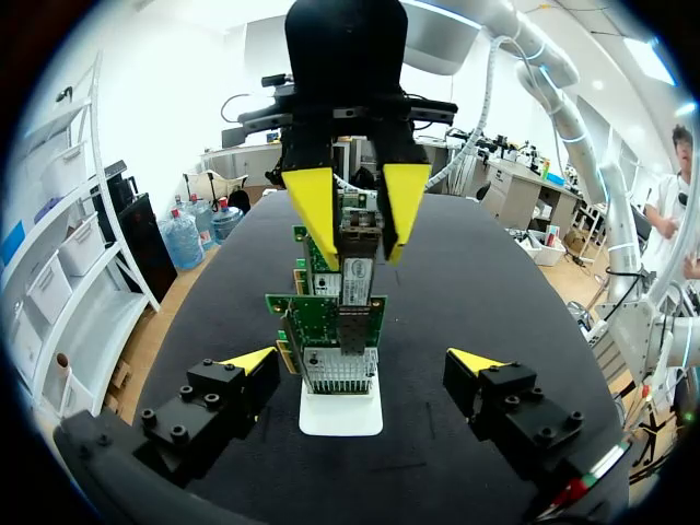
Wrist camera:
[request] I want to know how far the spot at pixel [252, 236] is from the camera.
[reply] 17.8 inches
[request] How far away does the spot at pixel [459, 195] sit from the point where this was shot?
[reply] 92.4 inches
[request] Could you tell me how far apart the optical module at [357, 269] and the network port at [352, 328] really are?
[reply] 1.4 inches
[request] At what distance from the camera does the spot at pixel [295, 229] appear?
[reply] 7.1 inches
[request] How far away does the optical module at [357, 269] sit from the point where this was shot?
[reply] 4.2 inches
